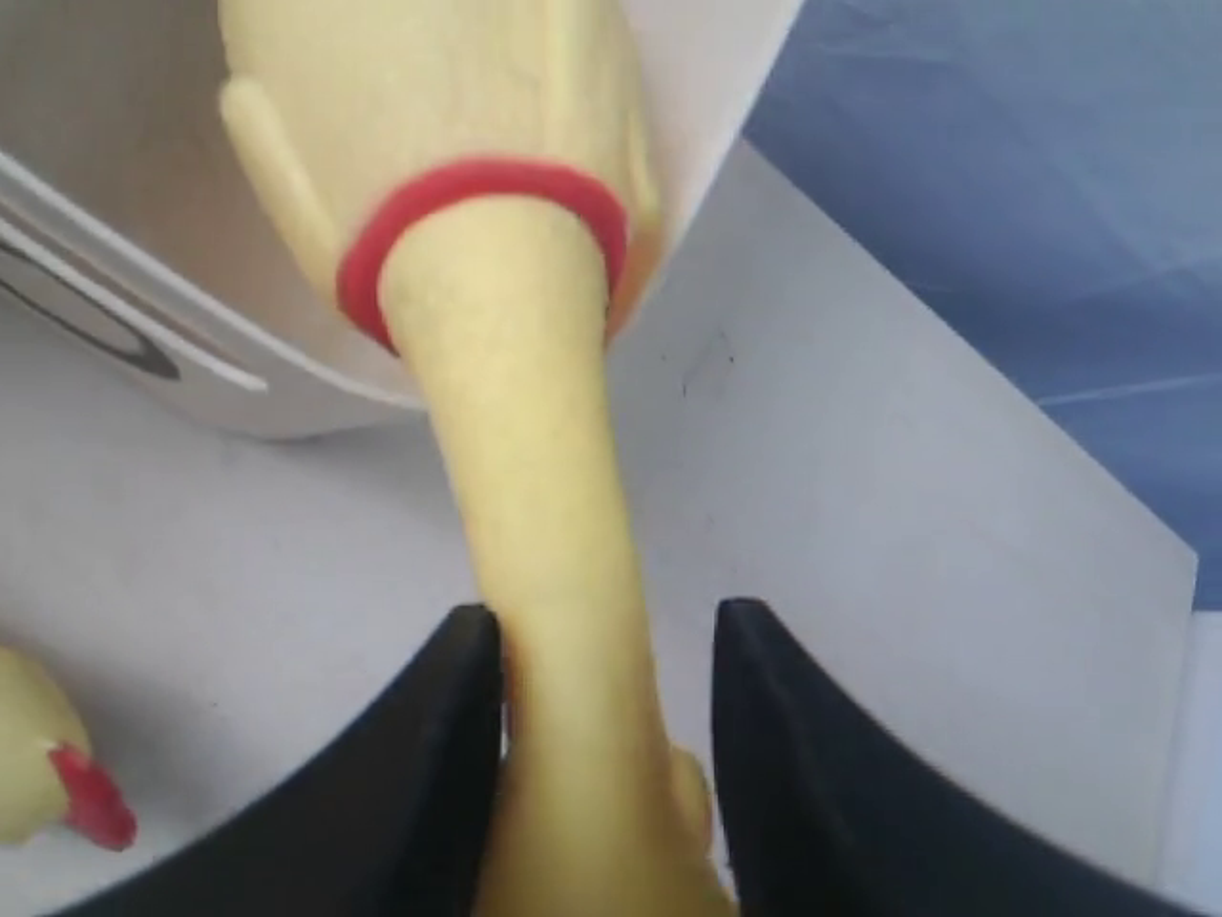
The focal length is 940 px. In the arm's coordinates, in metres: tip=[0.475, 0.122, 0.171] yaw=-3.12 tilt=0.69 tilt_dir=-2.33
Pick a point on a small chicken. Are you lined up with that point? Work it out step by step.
Small chicken: pixel (52, 782)
Spot straight below the gripper: (605, 668)
Error right in the image ≈ -0.054 m
Error up in the image ≈ -0.040 m
Image right, in the arm's axes = (cos(yaw), sin(yaw)) = (cos(-3.12), sin(-3.12)) = (-1.000, -0.022)
Image up, in the arm's axes = (-sin(yaw), cos(yaw)) = (0.022, -1.000)
Move = error right · image right + error up · image up = -0.054 · (-1.000, -0.022) + (-0.040) · (0.022, -1.000) = (0.053, 0.041) m
Target = tip + move = (0.475, 0.122) + (0.053, 0.041) = (0.528, 0.163) m
Distance to move = √(0.053² + 0.041²) = 0.067 m
Lined up (within 0.02 m)? 0.067 ≥ 0.02, so no
